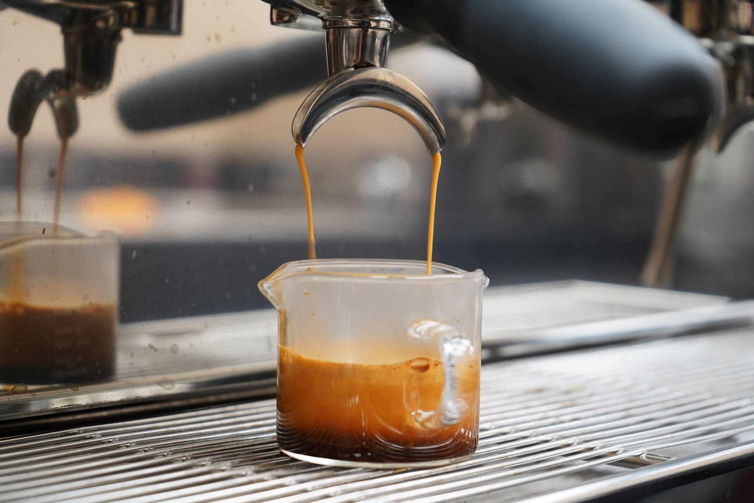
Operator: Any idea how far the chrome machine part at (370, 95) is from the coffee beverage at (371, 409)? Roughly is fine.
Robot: Approximately 9 centimetres.
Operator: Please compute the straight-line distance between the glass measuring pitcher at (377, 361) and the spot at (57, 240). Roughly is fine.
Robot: Approximately 12 centimetres.
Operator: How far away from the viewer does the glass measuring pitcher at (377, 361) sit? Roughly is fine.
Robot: Approximately 34 centimetres.
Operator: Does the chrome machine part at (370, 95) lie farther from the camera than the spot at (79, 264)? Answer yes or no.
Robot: No.
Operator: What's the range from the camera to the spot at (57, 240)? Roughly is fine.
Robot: Approximately 39 centimetres.
